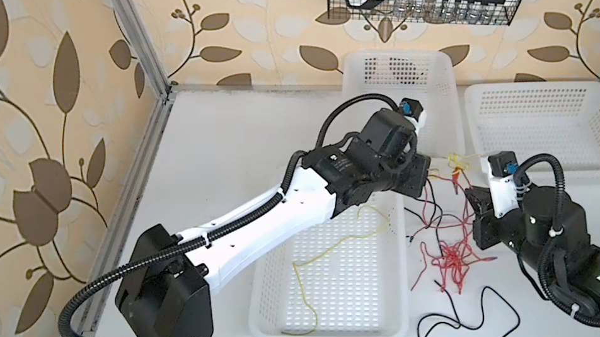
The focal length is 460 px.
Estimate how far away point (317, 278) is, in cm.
90.1
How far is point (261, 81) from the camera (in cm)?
124.9
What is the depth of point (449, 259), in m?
0.90
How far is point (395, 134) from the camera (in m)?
0.61
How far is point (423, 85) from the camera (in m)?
1.21
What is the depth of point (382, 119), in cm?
60.5
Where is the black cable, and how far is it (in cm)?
(456, 318), 84.9 cm
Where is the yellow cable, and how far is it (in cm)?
(375, 232), 94.9 cm
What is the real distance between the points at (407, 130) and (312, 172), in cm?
14.2
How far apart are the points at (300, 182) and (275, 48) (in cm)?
68.7
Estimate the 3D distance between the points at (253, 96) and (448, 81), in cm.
50.6
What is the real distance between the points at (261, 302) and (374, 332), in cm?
21.2
